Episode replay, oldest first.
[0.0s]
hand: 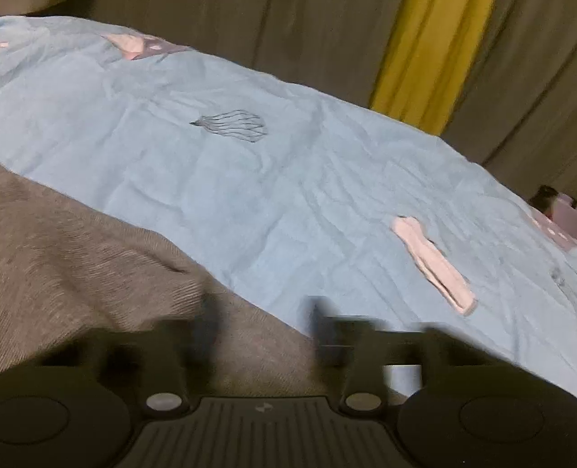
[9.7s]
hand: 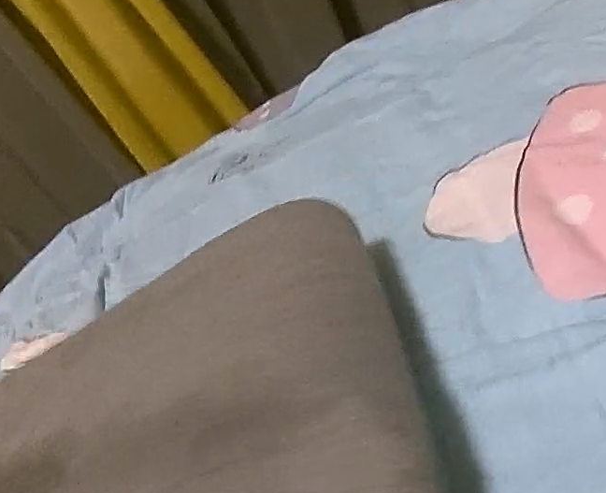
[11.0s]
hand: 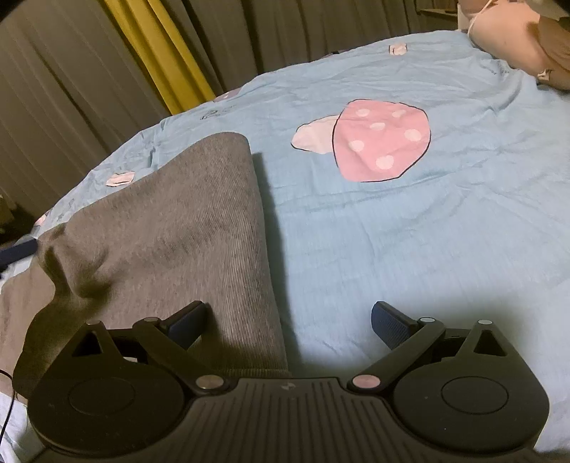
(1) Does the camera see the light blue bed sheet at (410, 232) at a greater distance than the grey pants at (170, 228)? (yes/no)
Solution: No
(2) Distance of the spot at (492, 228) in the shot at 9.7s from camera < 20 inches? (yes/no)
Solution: Yes
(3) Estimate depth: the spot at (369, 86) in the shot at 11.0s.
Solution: 11.3 inches
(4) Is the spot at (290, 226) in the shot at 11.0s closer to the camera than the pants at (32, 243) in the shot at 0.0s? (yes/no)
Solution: No
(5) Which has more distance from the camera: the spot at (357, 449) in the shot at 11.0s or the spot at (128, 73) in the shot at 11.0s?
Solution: The spot at (128, 73) in the shot at 11.0s
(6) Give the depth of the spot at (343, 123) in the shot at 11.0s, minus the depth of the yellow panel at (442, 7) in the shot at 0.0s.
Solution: -16.2 inches
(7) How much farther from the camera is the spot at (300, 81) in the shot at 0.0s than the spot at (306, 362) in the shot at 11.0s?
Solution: 34.3 inches
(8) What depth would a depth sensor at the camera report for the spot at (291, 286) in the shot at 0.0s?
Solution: 7.3 inches
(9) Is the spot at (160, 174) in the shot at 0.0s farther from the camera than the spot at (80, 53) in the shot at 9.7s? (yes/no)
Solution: No
